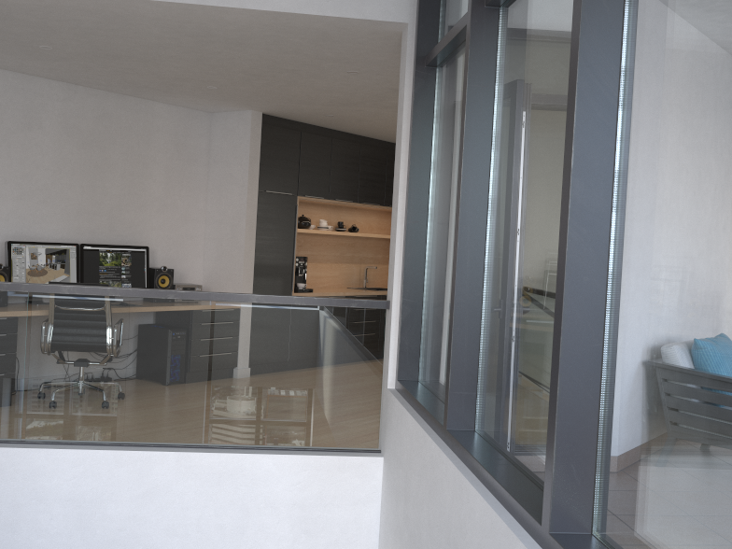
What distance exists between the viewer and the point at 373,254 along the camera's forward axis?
433 inches

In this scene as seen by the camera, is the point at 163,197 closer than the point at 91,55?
No

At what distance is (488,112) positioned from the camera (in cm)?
348

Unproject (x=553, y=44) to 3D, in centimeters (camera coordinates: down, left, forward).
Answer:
(-78, -64, 281)

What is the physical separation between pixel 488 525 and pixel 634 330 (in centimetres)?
93

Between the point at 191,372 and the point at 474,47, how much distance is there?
96.8 inches

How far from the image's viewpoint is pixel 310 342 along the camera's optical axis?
4.83m

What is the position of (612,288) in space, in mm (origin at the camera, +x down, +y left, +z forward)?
(39, -669, 2255)

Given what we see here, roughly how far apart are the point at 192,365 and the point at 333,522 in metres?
1.21

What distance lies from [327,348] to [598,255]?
2.75 metres

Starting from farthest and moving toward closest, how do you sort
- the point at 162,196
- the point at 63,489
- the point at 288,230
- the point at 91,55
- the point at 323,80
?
the point at 288,230, the point at 162,196, the point at 323,80, the point at 91,55, the point at 63,489

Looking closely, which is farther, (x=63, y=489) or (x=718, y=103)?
(x=63, y=489)

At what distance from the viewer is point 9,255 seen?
6778mm

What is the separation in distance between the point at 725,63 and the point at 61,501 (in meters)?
4.11

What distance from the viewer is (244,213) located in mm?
8301

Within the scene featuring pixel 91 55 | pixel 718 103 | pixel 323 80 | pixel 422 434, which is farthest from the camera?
pixel 323 80

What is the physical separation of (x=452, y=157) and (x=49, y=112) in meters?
4.42

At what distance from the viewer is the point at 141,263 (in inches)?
309

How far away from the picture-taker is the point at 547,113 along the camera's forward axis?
9.30 feet

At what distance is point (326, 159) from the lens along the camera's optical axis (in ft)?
30.2

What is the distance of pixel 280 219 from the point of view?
8.69m

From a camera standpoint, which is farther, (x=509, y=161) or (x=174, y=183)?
(x=174, y=183)

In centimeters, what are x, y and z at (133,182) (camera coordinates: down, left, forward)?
(-88, 223, 789)
